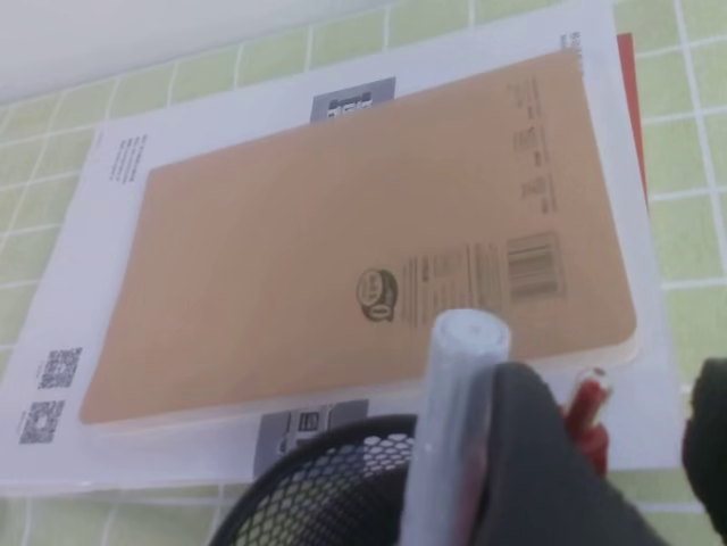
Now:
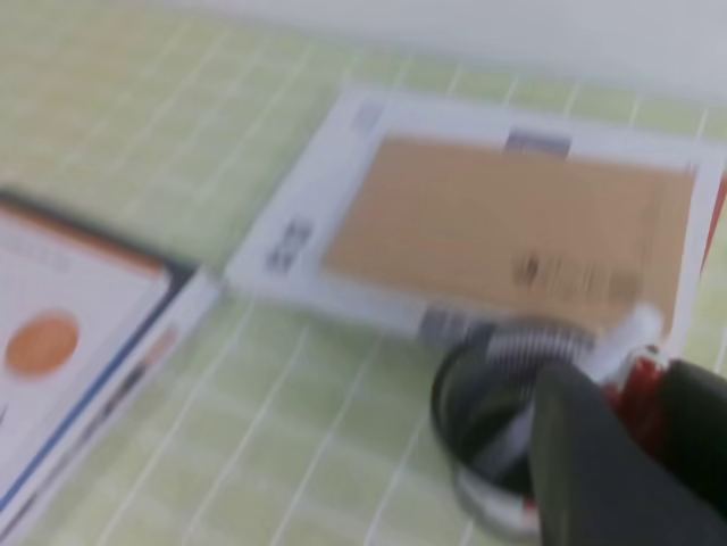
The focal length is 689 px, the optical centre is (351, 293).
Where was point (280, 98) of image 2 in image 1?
[32, 180]
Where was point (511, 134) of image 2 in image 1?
[316, 104]
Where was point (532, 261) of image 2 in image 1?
[385, 274]
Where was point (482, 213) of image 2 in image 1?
[297, 231]
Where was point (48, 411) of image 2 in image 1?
out of view
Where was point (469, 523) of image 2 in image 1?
out of view
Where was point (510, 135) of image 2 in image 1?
[315, 106]
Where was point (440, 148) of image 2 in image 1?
[224, 162]
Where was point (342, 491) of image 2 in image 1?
out of view
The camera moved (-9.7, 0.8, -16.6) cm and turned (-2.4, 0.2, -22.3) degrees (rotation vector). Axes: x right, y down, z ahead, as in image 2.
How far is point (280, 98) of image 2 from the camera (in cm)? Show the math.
Same point in image 1: (32, 180)
Lens distortion: small
With the camera's turn undone = (32, 180) rotated by (2.4, -0.2, 22.3) degrees = (99, 36)
Parallax in x = 99 - 280 = -181 px
Pixels from centre = 99 - 351 = -252 px
Depth = (focal length × move right - pixels from centre × move ahead) / parallax = (689 × (-9.7) - (-252) × (-16.6)) / (-181) = (-6683.3 - 4183.2) / (-181) = -10866.5 / (-181) = 60.0 cm
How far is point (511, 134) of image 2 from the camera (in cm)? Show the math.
Same point in image 1: (316, 104)
Lens distortion: small
With the camera's turn undone = (316, 104) rotated by (2.4, -0.2, 22.3) degrees = (394, 74)
Parallax in x = 394 - 511 = -117 px
Pixels from centre = 394 - 351 = 43 px
Depth = (focal length × move right - pixels from centre × move ahead) / parallax = (689 × (-9.7) - 43 × (-16.6)) / (-117) = (-6683.3 - (-713.8)) / (-117) = -5969.5 / (-117) = 51.0 cm
